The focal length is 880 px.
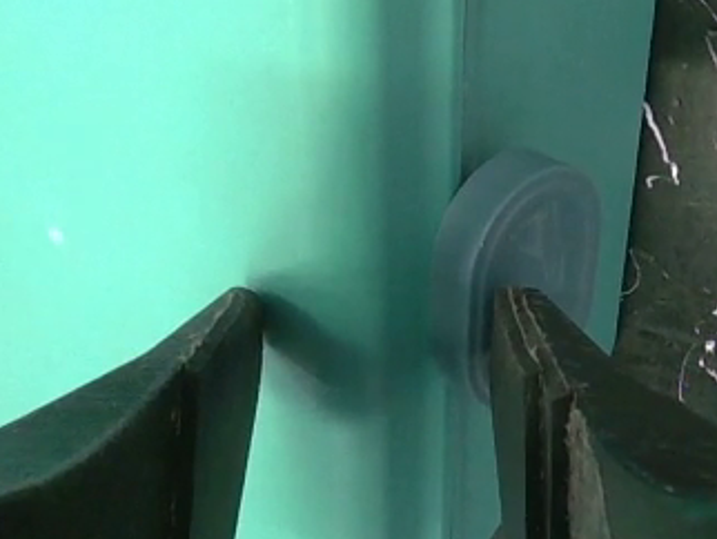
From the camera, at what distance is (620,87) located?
0.734 feet

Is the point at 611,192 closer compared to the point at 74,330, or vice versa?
the point at 74,330

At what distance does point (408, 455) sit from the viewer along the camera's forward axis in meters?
0.162

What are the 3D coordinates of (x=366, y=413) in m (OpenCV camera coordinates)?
(0.002, 0.024, 0.152)

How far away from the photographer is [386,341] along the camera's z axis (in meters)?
0.147

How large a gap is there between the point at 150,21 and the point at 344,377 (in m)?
0.065

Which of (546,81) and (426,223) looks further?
(546,81)

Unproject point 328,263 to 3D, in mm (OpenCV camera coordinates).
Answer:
(-4, -1, 138)

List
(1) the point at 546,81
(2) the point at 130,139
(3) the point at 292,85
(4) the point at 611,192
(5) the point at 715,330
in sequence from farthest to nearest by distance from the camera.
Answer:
(5) the point at 715,330 → (4) the point at 611,192 → (1) the point at 546,81 → (2) the point at 130,139 → (3) the point at 292,85

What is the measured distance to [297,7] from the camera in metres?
0.119

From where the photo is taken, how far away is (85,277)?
0.176 m

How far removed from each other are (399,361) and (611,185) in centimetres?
11.7

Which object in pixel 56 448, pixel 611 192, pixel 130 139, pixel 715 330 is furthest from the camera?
pixel 715 330

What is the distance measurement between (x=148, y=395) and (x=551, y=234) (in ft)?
0.294

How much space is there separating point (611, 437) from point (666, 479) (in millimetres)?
16

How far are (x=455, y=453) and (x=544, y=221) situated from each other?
5.1 centimetres

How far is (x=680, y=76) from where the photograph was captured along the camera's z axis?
24.3cm

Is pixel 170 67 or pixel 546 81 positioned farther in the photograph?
pixel 546 81

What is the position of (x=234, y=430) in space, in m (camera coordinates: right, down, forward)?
(-0.017, 0.023, 0.127)

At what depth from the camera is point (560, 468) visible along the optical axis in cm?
8.6

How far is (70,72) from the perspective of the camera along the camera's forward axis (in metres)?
0.151

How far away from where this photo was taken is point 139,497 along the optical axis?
0.273 feet
